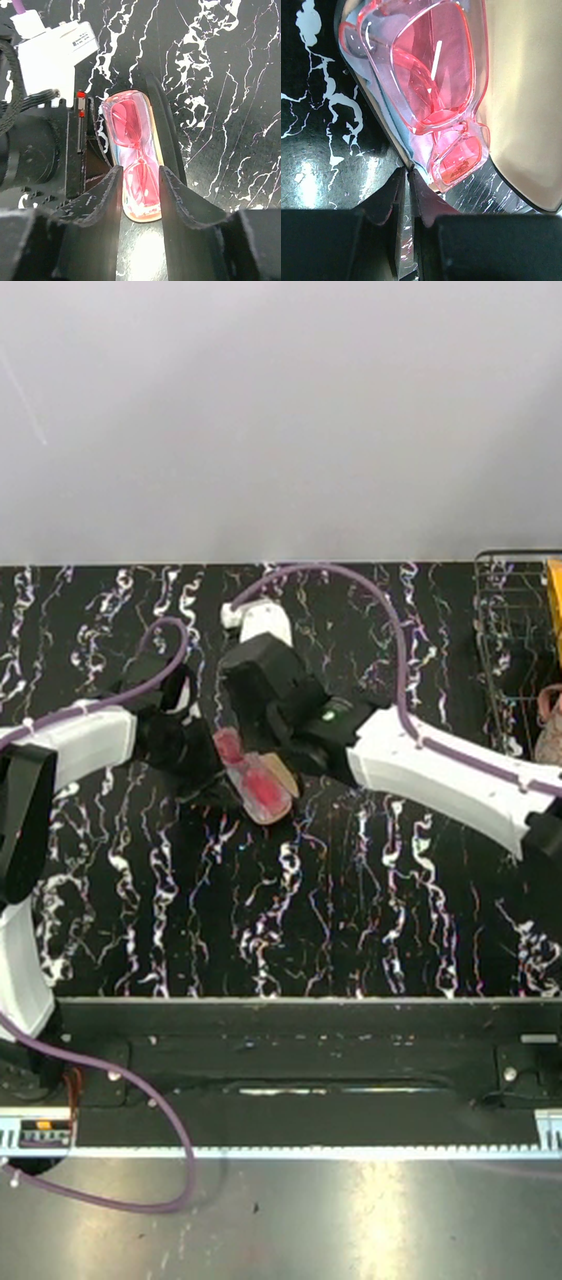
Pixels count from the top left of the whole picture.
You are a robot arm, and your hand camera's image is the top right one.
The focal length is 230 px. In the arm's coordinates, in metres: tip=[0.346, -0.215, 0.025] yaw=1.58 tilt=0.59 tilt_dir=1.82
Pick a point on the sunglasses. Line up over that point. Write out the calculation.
Sunglasses: at (435, 88)
Where the gripper would land: (406, 172)
Gap right in the image ~ 0.016 m
Gap up in the image ~ 0.058 m
Image right, in the arm's axes = (cos(yaw), sin(yaw)) = (cos(1.58), sin(1.58)) = (-0.009, 1.000)
Image up, in the arm's axes = (-sin(yaw), cos(yaw)) = (-1.000, -0.009)
Move = gap right * image right + gap up * image up = 0.016 * (-0.009, 1.000) + 0.058 * (-1.000, -0.009) = (-0.058, 0.015) m
Goal = tip + move = (0.346, -0.215) + (-0.058, 0.015) = (0.288, -0.200) m
Length of the move = sqrt((-0.058)**2 + 0.015**2) = 0.060 m
Already lined up (within 0.02 m)? 0.060 >= 0.02, so no
